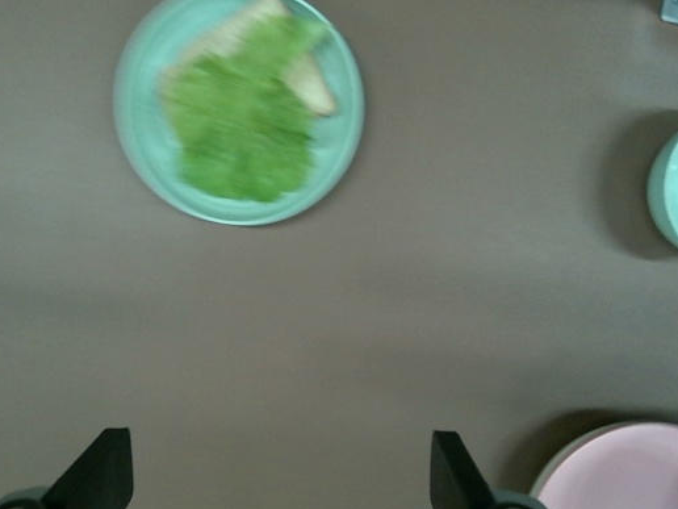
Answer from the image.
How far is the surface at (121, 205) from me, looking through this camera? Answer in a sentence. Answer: I'd say 441 mm.
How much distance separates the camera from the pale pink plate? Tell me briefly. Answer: About 461 mm from the camera.
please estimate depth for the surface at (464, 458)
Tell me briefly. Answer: Looks like 132 mm.
